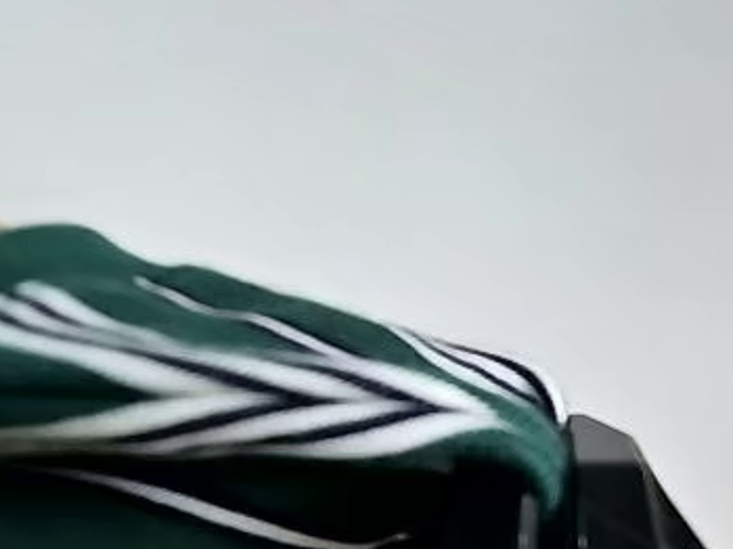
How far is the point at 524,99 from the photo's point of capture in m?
0.52

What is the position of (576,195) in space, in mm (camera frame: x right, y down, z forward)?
(170, -65, 512)

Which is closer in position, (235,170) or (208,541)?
(208,541)

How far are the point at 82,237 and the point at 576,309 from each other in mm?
468

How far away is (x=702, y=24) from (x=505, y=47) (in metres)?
0.15

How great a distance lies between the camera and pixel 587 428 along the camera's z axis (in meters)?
0.07

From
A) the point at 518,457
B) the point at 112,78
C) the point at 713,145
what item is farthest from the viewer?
the point at 112,78

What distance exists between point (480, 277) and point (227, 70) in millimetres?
280

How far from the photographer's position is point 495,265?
53.7 cm

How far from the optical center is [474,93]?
534 millimetres

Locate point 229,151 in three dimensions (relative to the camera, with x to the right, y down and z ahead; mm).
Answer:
(-116, -103, 616)

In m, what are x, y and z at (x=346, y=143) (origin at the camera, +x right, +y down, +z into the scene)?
(-0.014, -0.109, 0.580)

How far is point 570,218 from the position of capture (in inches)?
20.25

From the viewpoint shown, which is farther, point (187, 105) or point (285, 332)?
point (187, 105)

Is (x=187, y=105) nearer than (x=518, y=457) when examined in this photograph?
No

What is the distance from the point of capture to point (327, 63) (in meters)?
0.58

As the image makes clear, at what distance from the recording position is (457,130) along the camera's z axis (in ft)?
1.78

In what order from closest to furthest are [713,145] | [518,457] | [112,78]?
[518,457] → [713,145] → [112,78]

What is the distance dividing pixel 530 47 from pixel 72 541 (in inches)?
20.10

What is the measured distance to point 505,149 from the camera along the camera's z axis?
0.53 meters

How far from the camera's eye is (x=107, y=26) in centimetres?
64.7

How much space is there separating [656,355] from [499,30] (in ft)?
0.94

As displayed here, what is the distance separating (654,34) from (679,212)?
0.13 m
